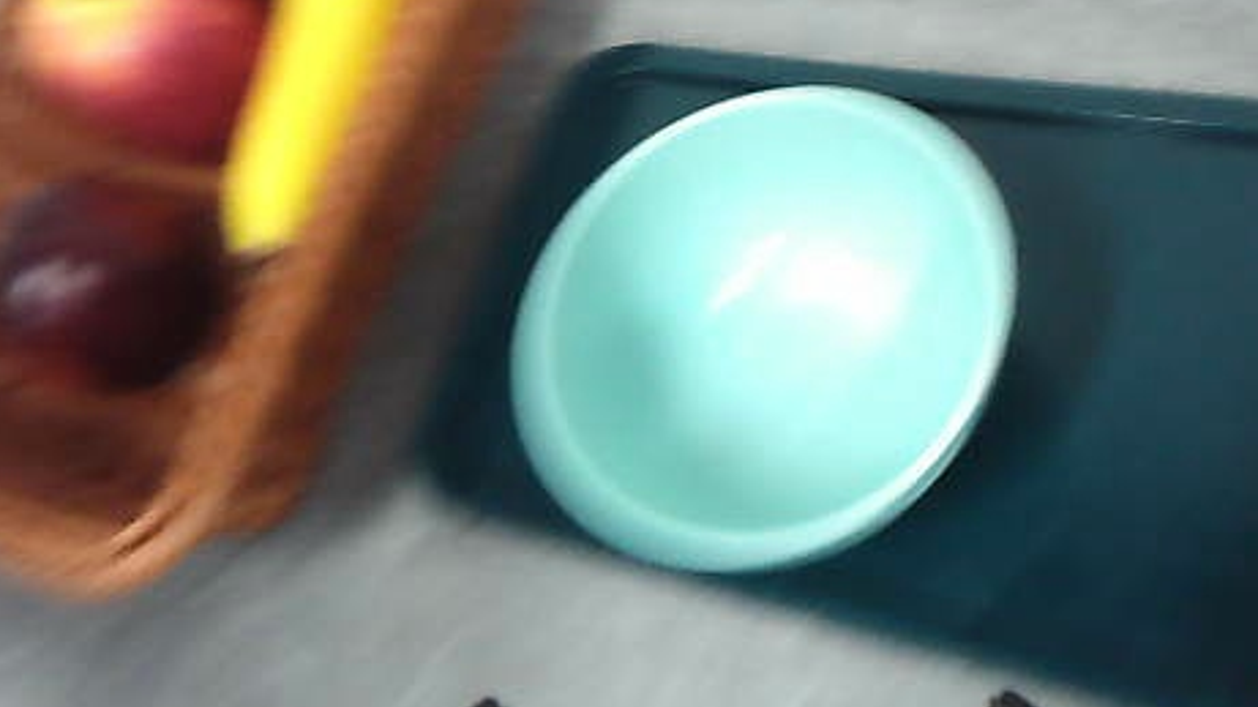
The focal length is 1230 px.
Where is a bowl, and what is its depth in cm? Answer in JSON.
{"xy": [765, 320], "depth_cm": 35.1}
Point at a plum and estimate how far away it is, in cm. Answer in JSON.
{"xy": [96, 282], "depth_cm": 37.4}
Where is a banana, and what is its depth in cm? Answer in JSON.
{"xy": [317, 6], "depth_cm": 38.1}
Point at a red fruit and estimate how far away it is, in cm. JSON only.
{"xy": [143, 39], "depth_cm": 38.8}
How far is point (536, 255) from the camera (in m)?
0.391
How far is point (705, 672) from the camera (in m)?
0.330
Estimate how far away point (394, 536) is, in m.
0.376
